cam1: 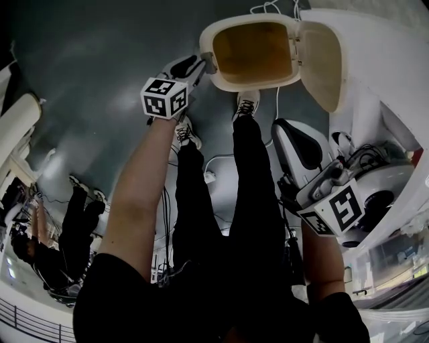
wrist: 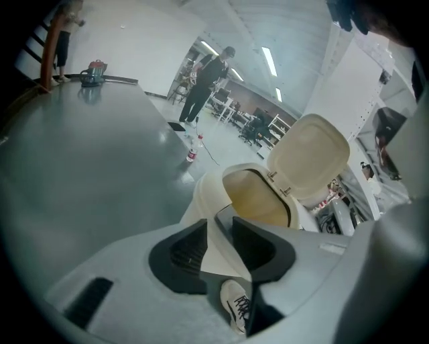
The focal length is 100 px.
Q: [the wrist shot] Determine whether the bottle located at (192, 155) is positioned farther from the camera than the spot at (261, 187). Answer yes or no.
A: Yes.
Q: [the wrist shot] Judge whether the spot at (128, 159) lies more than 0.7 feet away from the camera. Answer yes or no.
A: Yes.
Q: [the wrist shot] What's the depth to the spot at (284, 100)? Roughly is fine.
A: 11 feet.
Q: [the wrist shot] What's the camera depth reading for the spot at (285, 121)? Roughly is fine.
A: 12 feet.
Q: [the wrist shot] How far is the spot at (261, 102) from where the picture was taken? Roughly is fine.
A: 13 feet.
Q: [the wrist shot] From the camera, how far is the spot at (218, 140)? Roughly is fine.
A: 8 feet.
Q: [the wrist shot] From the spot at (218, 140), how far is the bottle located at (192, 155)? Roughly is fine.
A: 6 feet.
